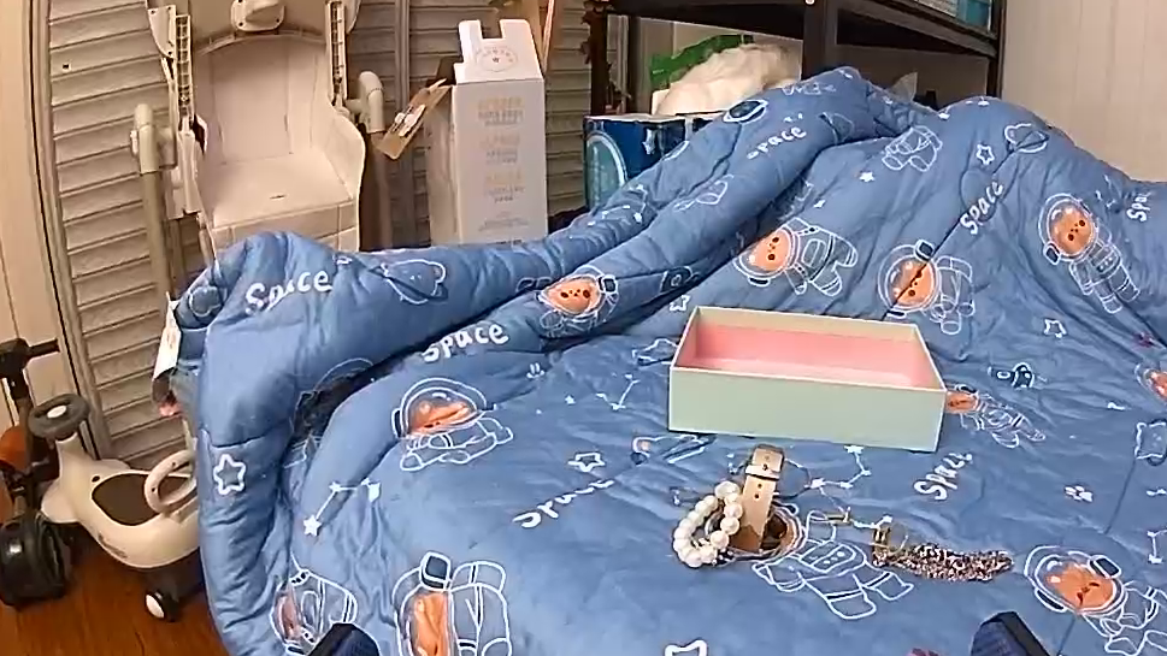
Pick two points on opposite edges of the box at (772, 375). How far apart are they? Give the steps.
Real size ≈ 19.4 cm
Endpoints: (671, 367), (945, 390)
Apparent size = √((945 - 671)² + (390 - 367)²) = 275 px
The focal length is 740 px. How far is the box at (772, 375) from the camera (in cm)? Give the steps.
Distance = focal length × real size / apparent size = 740 × 19.4 / 275 = 52.2 cm
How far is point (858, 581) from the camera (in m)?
0.371
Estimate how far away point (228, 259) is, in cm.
50.3
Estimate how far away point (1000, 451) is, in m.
0.517
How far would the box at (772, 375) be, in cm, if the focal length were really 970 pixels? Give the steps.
Distance = focal length × real size / apparent size = 970 × 19.4 / 275 = 68.4 cm
